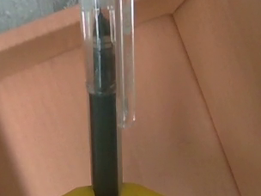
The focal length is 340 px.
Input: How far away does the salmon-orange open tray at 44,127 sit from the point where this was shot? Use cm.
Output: ~13.9 cm
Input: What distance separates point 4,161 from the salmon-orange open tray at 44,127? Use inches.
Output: ~0.8 in
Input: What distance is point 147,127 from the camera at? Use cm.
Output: ~14.8 cm
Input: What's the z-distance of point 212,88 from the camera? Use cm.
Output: ~14.2 cm
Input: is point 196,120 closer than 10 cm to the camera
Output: No
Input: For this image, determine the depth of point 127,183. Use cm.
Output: ~9.4 cm
